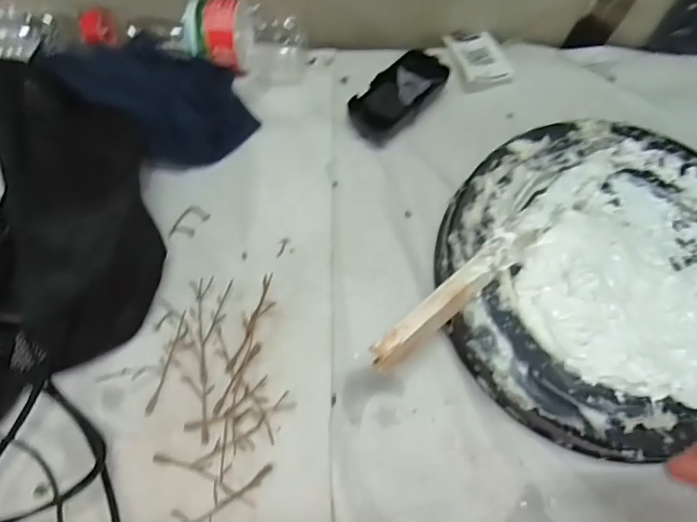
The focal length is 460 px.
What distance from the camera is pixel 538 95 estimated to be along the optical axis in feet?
1.533

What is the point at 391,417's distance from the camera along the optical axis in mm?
363

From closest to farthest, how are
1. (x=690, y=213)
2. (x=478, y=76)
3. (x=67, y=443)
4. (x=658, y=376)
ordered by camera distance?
(x=658, y=376), (x=67, y=443), (x=690, y=213), (x=478, y=76)

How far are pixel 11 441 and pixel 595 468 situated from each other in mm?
431

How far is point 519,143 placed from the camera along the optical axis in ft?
1.336

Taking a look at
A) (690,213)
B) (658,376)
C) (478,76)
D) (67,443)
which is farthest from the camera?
(478,76)

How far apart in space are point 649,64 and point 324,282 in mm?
449

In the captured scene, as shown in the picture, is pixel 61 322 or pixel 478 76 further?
pixel 478 76

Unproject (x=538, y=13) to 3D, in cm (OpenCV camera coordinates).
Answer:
(19.7, -25.8, 48.0)

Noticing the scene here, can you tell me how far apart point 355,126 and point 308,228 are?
0.112m

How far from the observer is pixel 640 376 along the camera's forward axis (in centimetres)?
32.6

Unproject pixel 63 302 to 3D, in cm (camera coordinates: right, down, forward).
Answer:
(-20.4, 2.9, 33.0)

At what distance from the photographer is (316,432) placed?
0.354 metres

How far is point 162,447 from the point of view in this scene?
0.350 m

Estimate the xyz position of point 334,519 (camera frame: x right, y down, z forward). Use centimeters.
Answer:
(-1.0, 18.5, 33.1)

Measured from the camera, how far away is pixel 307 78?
1.552ft

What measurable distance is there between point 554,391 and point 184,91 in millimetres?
404

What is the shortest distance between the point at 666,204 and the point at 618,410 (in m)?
0.194

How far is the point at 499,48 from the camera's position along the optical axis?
497 millimetres

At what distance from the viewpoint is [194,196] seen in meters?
0.423

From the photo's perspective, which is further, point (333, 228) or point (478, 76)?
point (478, 76)

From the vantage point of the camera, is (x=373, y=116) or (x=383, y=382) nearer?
(x=383, y=382)

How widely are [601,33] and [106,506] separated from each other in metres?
0.640
